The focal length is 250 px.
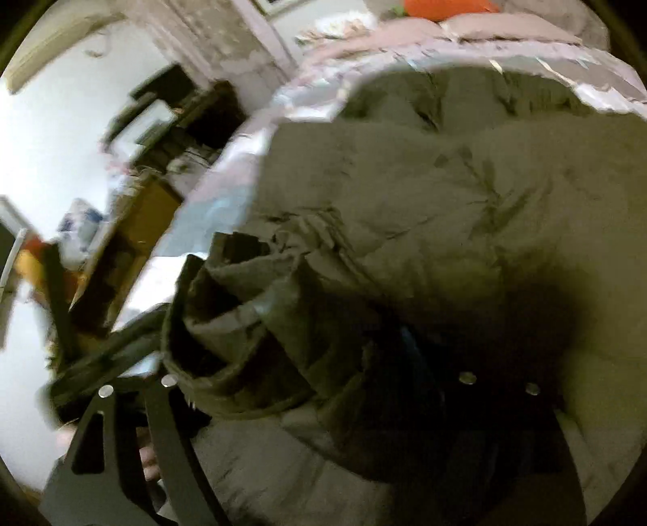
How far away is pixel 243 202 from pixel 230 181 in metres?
0.12

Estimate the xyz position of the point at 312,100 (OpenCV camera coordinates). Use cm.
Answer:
(-2.1, -43.4, 56.4)

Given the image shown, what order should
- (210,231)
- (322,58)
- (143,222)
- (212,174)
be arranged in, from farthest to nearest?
(143,222) → (322,58) → (212,174) → (210,231)

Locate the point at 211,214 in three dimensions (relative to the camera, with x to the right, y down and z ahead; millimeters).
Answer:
(-206, -92, 436)

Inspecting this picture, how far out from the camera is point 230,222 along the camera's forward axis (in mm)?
382

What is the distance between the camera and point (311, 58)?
2.865 feet

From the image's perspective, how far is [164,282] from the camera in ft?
1.30

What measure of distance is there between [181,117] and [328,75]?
97.7 cm

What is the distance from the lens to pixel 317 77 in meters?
0.76

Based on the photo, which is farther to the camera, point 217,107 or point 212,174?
point 217,107

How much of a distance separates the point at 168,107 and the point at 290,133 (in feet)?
4.88

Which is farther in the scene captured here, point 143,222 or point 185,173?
point 185,173

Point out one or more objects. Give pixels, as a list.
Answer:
- rumpled sleeve cuff (243, 291)

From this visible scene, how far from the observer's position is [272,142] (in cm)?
22.4

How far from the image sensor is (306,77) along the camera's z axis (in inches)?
32.74

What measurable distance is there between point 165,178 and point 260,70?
86.1 centimetres

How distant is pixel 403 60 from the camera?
0.52 meters

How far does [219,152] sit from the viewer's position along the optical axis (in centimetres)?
166.8
